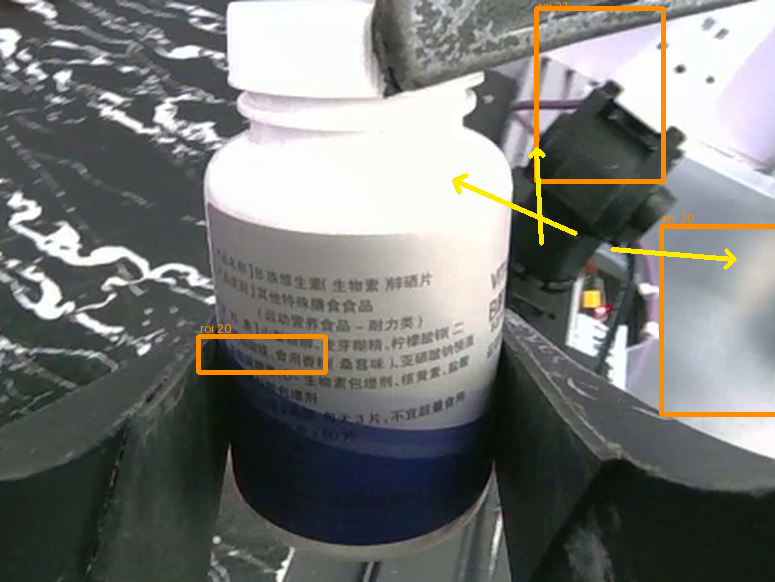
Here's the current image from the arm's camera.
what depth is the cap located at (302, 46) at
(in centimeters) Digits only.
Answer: 9
